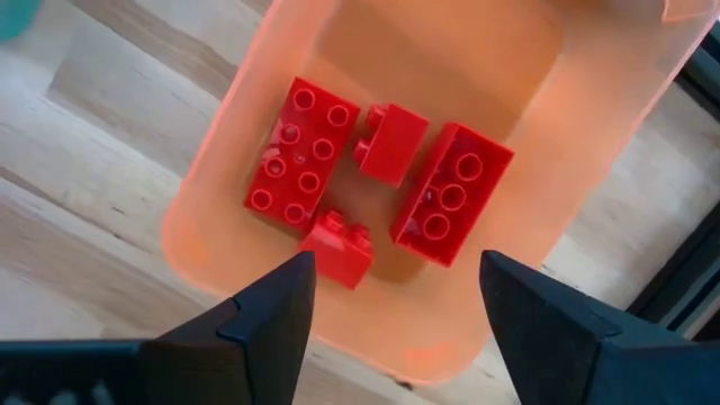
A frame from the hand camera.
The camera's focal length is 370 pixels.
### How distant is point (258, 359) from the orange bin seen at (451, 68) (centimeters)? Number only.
16.4

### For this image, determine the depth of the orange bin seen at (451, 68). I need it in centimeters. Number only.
18.2

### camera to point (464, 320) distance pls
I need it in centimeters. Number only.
17.2

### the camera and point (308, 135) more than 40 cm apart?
Nope.

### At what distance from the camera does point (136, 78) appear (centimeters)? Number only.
17.2

